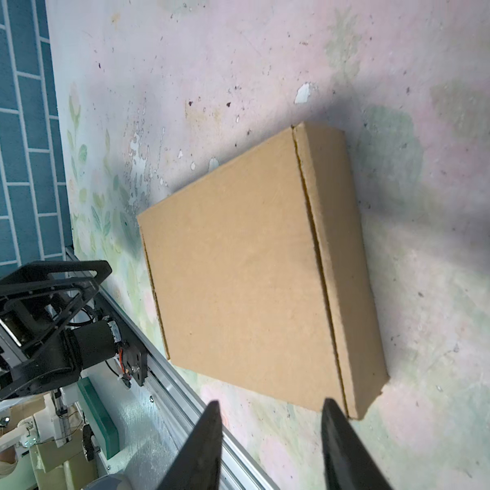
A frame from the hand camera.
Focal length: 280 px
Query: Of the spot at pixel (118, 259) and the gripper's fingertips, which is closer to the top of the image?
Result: The spot at pixel (118, 259) is nearer the top of the image than the gripper's fingertips.
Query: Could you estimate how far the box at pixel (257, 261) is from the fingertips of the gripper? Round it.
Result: I'd put it at 8 centimeters.
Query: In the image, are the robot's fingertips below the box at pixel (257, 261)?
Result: Yes.
